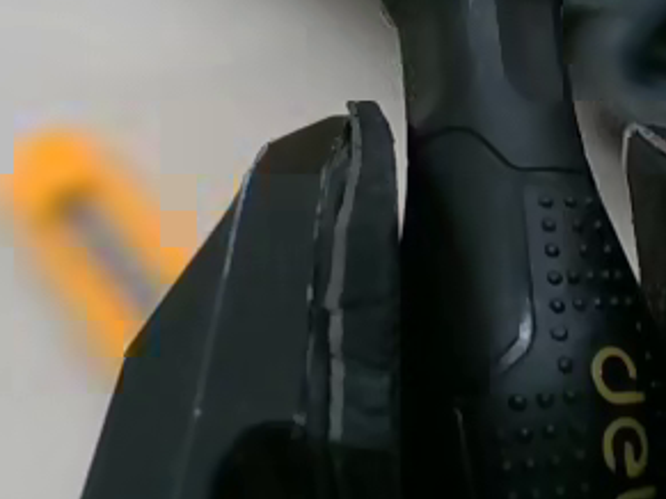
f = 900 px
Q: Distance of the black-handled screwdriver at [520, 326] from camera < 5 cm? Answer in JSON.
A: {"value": false}
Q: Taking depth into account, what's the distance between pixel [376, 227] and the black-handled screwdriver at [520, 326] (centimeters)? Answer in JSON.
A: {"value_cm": 1.4}
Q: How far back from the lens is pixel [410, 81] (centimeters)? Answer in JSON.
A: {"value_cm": 9.0}
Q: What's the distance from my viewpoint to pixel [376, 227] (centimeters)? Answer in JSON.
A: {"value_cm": 6.8}
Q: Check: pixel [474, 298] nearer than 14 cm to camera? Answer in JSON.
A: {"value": true}
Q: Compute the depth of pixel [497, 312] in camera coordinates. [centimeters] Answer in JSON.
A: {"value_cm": 7.2}
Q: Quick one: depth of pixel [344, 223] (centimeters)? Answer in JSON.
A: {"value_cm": 6.8}
